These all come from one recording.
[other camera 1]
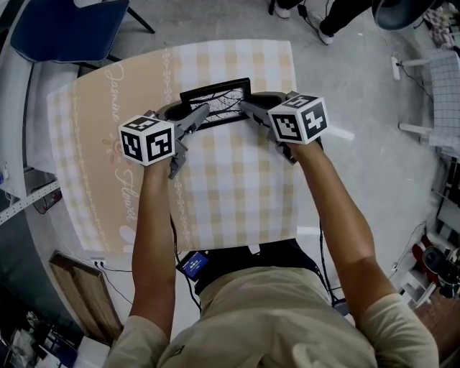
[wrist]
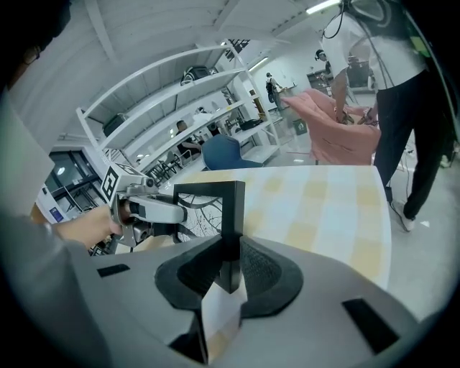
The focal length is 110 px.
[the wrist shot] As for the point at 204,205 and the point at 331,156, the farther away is the point at 331,156.
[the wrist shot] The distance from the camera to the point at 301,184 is 16 centimeters.
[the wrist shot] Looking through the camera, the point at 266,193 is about 19 centimeters away.
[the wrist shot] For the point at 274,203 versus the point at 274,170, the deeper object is the point at 274,170.
